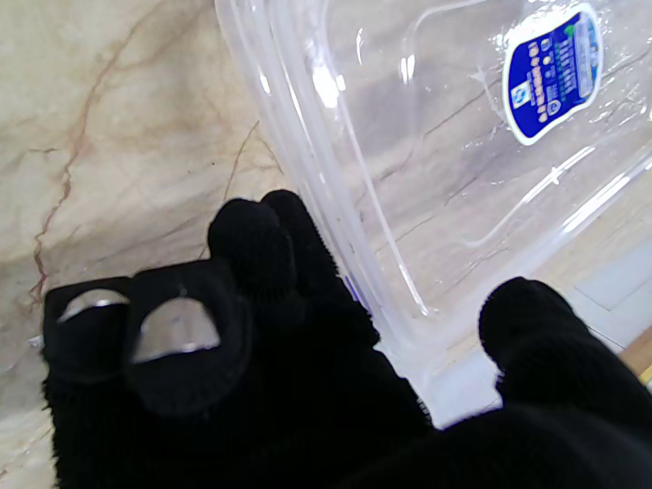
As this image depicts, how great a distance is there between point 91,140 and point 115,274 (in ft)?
0.198

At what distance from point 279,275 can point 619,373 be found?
0.079m

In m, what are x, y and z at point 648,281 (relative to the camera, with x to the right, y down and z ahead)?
(0.528, 0.061, 0.658)

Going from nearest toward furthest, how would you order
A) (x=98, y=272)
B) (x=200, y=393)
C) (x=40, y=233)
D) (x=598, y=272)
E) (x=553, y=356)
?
(x=200, y=393) → (x=553, y=356) → (x=40, y=233) → (x=98, y=272) → (x=598, y=272)

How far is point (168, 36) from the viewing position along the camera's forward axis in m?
0.113

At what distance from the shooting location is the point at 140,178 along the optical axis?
13.4 centimetres

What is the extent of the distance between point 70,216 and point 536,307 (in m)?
0.155

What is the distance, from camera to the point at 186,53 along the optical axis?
11.9cm

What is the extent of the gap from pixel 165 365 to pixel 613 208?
1.907ft

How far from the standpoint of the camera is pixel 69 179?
120mm

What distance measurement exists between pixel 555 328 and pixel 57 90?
0.506 feet

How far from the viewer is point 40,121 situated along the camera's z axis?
0.347 ft

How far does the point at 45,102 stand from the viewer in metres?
0.104

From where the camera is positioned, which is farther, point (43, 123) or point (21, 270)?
point (21, 270)

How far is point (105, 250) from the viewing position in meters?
0.143

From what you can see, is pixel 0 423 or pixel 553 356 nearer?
pixel 553 356

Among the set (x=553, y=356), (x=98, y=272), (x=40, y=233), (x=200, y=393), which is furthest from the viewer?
(x=98, y=272)

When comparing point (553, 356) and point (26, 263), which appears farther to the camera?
point (26, 263)

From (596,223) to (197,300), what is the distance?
1.826 ft

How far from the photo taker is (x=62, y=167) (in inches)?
4.59

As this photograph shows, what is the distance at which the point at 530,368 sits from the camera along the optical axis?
92 mm

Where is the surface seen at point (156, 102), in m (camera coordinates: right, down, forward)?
(-0.058, -0.049, 0.122)

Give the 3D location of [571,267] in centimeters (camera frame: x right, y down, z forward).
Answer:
(34.5, 3.3, 55.8)
